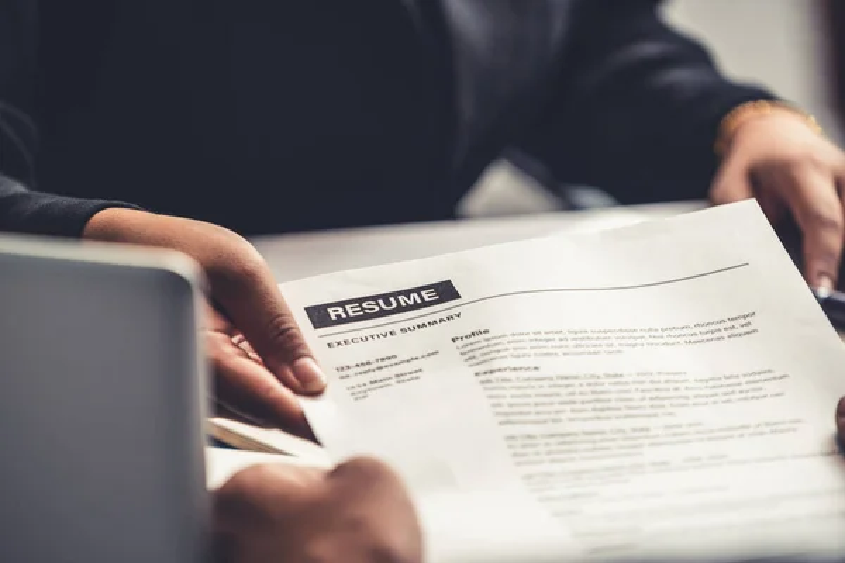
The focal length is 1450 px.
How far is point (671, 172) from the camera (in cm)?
93.4
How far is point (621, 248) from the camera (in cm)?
64.2
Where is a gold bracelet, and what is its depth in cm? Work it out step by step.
Pixel: (751, 114)
Edges: (718, 128), (814, 117)
Apparent span = √((814 − 718)² + (128 − 117)²) = 97 px
Actual span ≈ 5.7 cm
Depth = focal length × actual span ÷ apparent span = 1450 × 5.7 ÷ 97 = 85.2 cm
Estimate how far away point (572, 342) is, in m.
0.583
